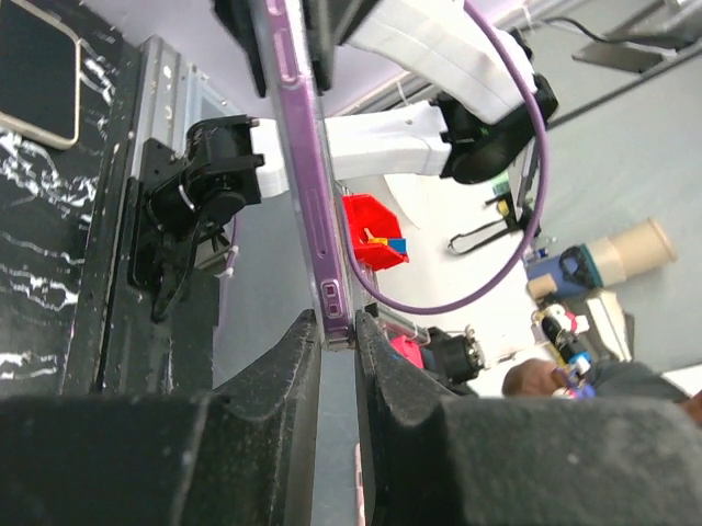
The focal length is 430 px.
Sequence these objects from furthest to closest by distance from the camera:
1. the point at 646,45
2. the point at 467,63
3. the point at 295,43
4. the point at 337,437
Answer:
1. the point at 337,437
2. the point at 646,45
3. the point at 467,63
4. the point at 295,43

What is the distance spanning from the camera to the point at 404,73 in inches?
27.55

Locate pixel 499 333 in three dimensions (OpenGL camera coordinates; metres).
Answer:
(0.370, -0.159, -1.011)

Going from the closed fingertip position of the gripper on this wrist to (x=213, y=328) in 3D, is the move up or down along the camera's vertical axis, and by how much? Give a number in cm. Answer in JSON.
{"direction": "down", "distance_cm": 5.2}

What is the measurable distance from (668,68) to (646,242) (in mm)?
1112

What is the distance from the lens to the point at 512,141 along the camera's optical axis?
0.407 metres

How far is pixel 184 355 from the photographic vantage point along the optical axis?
0.443 meters

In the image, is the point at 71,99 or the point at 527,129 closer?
the point at 527,129

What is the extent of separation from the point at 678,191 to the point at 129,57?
8.097 ft

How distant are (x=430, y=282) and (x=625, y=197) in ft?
3.601

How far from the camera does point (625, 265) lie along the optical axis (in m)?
1.985

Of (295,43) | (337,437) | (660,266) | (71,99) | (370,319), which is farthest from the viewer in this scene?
(660,266)

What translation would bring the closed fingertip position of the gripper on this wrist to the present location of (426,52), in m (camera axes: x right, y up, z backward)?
(0.064, 0.178, -0.168)

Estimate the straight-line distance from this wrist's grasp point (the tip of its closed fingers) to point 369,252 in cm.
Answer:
71.9

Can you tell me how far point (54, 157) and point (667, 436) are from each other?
0.486 m

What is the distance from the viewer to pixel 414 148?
420mm

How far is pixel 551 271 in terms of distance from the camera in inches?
83.77

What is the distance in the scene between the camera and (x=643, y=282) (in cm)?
204.6

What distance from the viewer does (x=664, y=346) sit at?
6.306ft

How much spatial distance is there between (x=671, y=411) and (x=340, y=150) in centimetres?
40.0

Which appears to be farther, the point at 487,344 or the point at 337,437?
the point at 487,344

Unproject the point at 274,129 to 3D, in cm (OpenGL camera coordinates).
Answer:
(-6.7, 13.4, -42.2)

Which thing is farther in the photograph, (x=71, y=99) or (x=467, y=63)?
(x=71, y=99)

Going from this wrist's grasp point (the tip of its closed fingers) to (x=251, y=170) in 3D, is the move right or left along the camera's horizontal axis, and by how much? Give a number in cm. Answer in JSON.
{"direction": "left", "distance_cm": 8.3}

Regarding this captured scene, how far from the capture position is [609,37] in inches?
22.71

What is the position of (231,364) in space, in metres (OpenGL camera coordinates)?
(-0.128, -0.113, -0.495)

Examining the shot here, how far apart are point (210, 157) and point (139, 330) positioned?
179 millimetres
